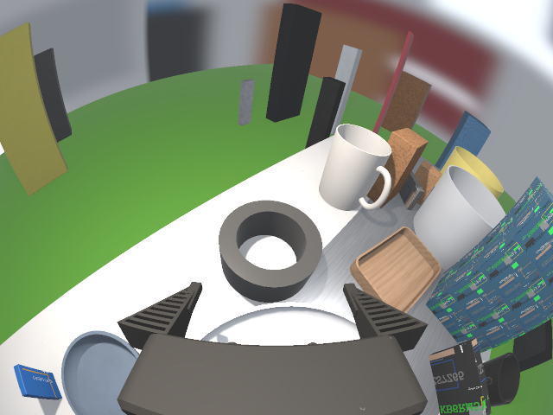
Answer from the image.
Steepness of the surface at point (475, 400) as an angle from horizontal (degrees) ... 90
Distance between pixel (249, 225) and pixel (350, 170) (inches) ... 6.2
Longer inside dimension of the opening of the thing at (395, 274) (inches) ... 5.4
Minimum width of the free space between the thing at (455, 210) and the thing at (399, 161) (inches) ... 2.2
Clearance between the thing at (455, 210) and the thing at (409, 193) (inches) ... 0.4
